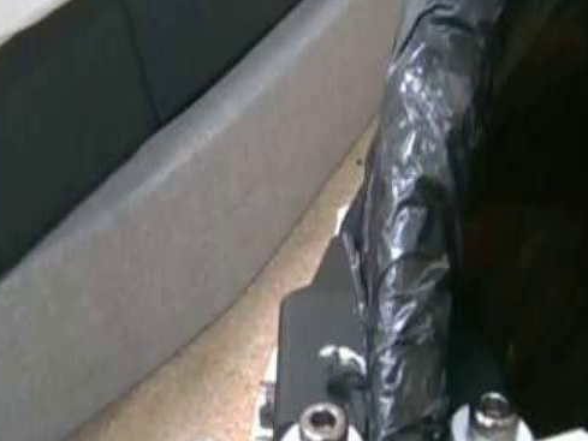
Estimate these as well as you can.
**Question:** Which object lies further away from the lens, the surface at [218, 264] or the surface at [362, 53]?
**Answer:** surface at [362, 53]

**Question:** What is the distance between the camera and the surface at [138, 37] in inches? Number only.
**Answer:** 20.5

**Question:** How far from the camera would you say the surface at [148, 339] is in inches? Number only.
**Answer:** 23.5

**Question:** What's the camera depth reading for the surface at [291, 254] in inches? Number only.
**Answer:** 26.8

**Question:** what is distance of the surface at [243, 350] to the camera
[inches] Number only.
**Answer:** 24.0

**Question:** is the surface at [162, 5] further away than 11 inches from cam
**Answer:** Yes

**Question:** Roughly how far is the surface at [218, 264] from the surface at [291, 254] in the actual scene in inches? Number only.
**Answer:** 3.9

